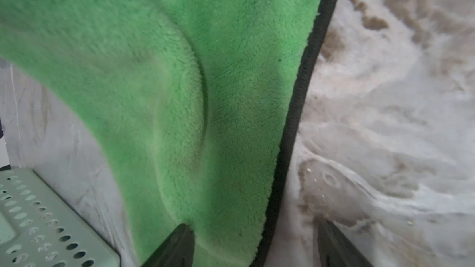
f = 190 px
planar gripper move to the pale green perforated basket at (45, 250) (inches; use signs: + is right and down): [-7.8, 3.7]
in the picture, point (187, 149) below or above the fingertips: above
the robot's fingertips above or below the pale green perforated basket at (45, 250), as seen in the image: above
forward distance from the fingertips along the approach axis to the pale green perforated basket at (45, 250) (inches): 1.9
